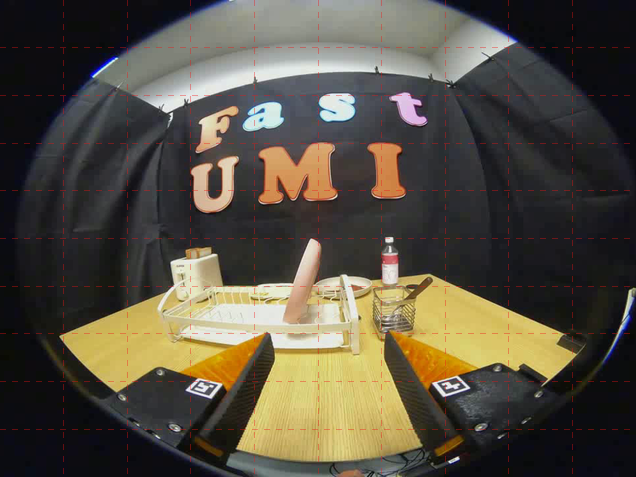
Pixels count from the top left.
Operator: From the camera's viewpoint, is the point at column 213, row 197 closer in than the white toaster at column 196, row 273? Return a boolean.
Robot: false
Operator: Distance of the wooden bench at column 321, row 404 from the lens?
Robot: I'd estimate 20.0 cm.
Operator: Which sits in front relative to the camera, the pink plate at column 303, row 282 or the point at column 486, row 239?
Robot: The pink plate at column 303, row 282 is closest.
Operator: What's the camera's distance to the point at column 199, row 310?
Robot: 51.8 cm from the camera.
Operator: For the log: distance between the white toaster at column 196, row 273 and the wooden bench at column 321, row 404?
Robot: It's about 58.8 cm.
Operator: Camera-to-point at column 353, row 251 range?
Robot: The point at column 353, row 251 sits about 90.4 cm away.
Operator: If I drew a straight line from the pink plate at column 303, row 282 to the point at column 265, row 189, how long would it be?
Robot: Around 65.7 cm.
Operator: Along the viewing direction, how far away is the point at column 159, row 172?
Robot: That's 93.2 cm.
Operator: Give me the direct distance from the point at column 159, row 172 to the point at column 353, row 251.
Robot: Roughly 116.4 cm.
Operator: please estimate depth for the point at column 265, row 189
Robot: It's about 91.1 cm away.
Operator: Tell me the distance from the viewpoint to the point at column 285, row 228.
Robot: 91.8 cm from the camera.
